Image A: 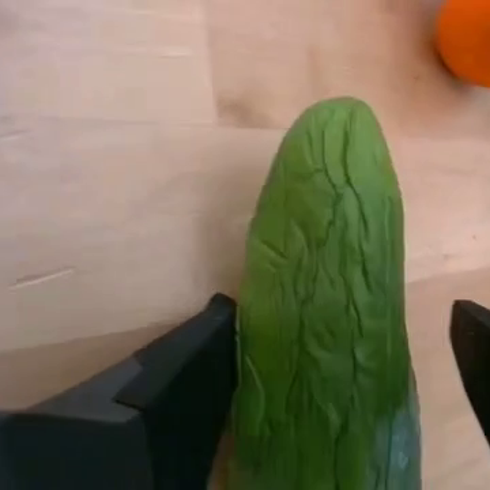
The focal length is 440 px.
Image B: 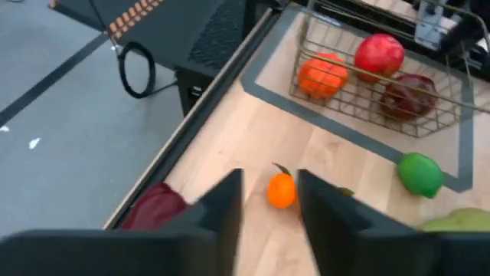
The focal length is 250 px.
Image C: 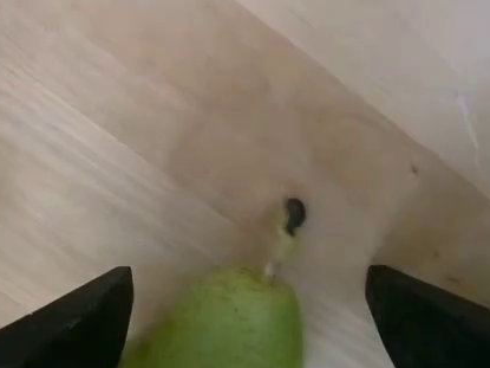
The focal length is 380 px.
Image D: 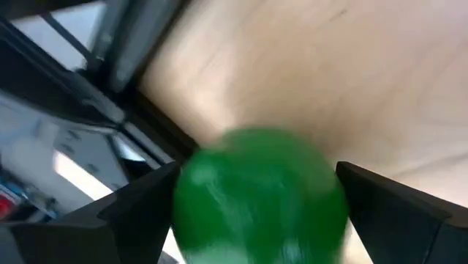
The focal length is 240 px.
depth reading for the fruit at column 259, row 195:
0.07 m
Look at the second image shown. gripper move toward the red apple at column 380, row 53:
Right by 0.22 m, up by 0.05 m, forward by 0.35 m
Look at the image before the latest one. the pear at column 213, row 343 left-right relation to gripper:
Left
